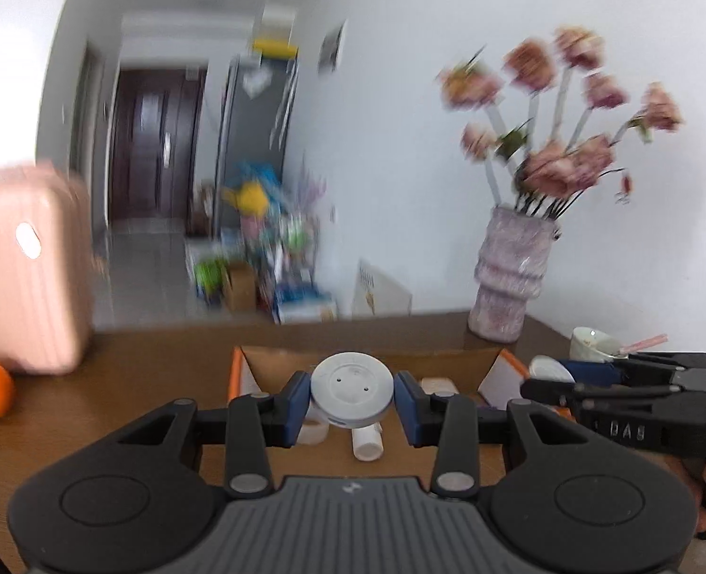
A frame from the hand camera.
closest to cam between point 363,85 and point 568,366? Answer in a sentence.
Point 568,366 is closer to the camera.
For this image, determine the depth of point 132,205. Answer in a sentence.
The depth is 3.81 metres.
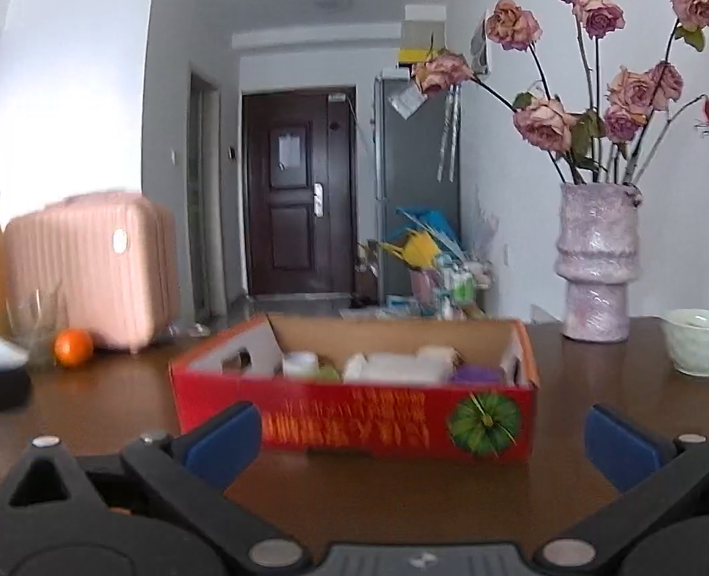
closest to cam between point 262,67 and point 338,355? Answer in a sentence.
Point 338,355 is closer to the camera.
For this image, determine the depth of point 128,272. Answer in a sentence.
The depth is 0.71 metres.
